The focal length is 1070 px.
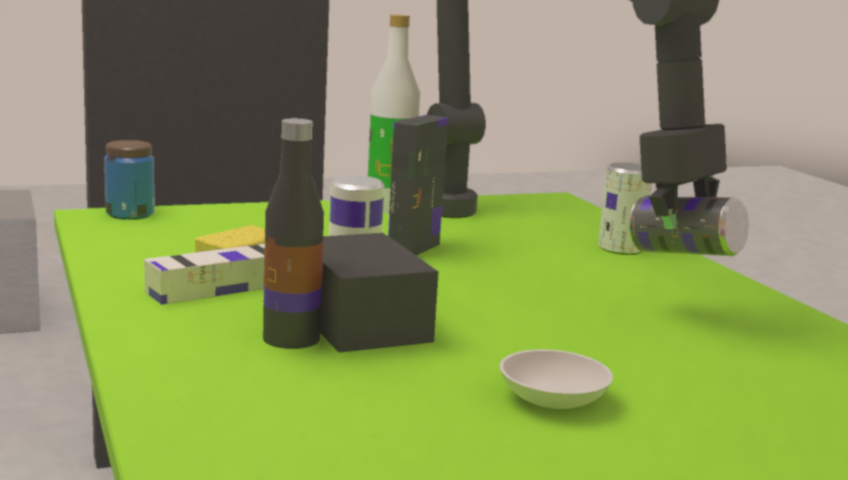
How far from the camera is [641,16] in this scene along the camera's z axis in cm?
119.4

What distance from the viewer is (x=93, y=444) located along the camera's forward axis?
108.15 inches

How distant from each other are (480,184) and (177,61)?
378.4cm

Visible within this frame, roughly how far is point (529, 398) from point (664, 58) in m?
0.441

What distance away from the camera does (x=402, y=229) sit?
1.430 m

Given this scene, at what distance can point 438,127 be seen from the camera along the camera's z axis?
1441 mm

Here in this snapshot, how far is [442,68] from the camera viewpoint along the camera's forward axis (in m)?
1.634

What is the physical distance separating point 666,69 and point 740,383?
1.166 ft

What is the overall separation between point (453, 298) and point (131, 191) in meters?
0.530

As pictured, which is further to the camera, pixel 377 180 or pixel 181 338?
pixel 377 180

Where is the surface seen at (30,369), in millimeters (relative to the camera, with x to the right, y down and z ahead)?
(-1201, 395, 3267)

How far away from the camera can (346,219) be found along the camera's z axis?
130.0cm

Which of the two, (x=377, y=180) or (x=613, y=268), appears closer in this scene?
(x=377, y=180)

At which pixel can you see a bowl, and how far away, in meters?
[555,377], 1.049 meters

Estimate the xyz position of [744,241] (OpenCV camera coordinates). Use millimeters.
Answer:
(361, 2, 1207)

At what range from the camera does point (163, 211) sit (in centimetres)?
159.9

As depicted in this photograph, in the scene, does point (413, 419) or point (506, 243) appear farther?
point (506, 243)

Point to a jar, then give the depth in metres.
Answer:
[129,180], 1.520 metres

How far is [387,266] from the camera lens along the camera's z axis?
1.123 meters
